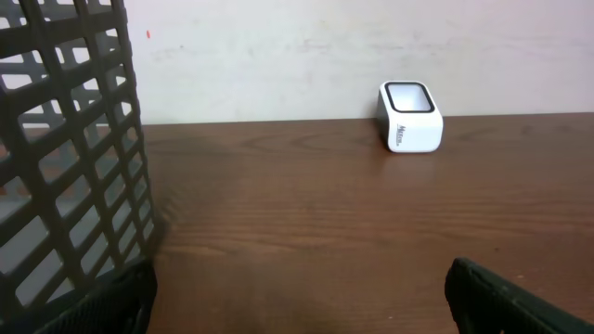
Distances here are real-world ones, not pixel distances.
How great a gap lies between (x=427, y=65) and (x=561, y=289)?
44.0 centimetres

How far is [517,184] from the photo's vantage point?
42.7cm

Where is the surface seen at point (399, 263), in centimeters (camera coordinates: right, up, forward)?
(10.3, -9.7, 30.7)

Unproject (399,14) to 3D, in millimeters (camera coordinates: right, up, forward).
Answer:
(181, 276, 538)

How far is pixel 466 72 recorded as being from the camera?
0.601 m

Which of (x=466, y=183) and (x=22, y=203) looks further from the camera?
(x=466, y=183)

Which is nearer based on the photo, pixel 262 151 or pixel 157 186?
pixel 157 186

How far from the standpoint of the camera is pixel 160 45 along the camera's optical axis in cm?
53.6

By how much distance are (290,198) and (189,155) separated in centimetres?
20.4

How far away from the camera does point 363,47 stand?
0.562m

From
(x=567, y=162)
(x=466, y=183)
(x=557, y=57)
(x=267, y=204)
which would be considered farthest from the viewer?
(x=557, y=57)

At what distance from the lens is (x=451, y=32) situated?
56.0 cm

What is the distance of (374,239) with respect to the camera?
334mm

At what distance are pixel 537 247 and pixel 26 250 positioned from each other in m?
0.434

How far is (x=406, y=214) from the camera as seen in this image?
1.217 feet

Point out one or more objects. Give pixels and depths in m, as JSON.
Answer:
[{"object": "large grey plastic basket", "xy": [64, 159], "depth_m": 0.166}]

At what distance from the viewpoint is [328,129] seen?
0.584 m

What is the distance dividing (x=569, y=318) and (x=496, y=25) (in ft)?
2.175
